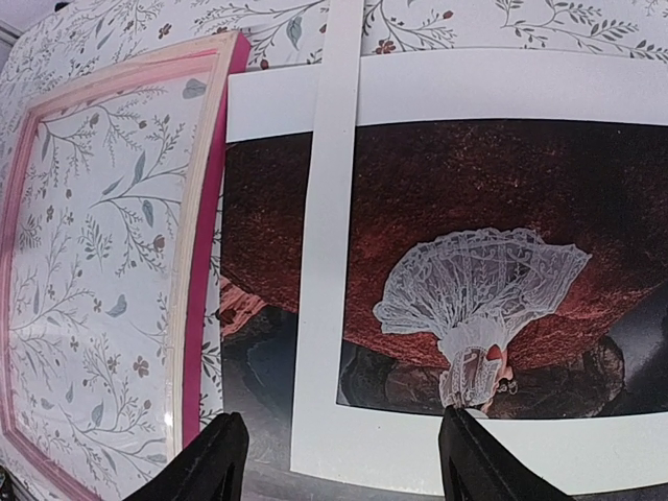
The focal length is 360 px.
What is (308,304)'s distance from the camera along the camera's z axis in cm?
19.4

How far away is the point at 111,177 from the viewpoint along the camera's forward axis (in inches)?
10.04

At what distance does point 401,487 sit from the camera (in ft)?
0.556

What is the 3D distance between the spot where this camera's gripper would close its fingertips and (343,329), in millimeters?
95

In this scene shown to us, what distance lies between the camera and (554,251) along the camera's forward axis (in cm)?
16.3

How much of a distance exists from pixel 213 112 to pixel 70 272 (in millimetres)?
202

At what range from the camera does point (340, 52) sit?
207 mm

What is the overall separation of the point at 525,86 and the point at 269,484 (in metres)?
0.290

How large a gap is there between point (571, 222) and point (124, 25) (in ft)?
1.437

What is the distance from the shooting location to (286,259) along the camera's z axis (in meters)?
0.200

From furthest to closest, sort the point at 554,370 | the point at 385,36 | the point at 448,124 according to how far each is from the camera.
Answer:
1. the point at 385,36
2. the point at 448,124
3. the point at 554,370

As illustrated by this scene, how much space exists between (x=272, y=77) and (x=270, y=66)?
0.065 feet

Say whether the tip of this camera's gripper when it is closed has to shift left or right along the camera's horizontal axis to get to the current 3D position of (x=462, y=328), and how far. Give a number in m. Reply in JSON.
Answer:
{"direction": "right", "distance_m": 0.064}

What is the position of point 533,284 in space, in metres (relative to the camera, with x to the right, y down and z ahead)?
(0.102, 0.018, 0.164)

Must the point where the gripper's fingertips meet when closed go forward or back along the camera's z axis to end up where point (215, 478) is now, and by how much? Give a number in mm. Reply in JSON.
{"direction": "back", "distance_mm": 22}

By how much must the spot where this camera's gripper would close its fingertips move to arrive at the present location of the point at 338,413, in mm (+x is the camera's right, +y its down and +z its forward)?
(0, 39, 90)

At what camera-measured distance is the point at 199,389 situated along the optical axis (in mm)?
209

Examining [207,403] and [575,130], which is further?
[207,403]

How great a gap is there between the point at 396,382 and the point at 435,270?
6.2cm

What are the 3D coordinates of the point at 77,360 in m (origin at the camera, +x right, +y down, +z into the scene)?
(-0.231, 0.100, 0.250)

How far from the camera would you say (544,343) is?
15.9cm

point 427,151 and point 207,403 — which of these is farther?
point 207,403

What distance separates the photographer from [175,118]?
0.792ft

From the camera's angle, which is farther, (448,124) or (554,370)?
(448,124)

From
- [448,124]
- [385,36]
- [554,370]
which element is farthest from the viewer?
[385,36]

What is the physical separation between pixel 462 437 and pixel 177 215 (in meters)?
0.221

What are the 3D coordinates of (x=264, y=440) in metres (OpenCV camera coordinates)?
(-0.044, 0.117, 0.193)
